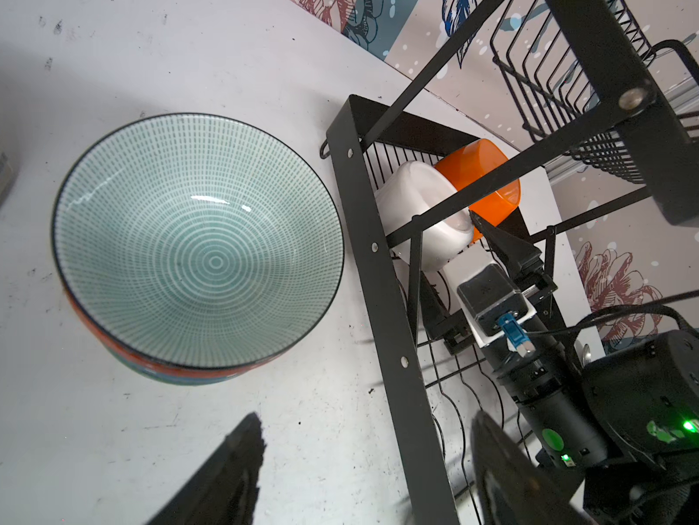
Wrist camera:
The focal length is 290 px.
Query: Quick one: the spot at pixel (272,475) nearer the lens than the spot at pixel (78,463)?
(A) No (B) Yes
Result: A
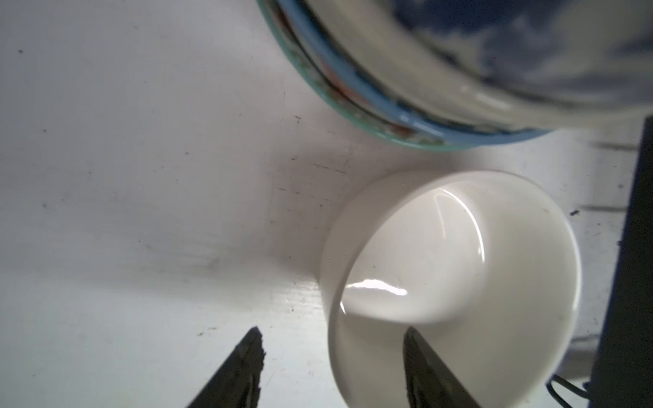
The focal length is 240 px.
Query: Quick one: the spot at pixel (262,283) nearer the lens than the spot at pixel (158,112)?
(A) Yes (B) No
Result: B
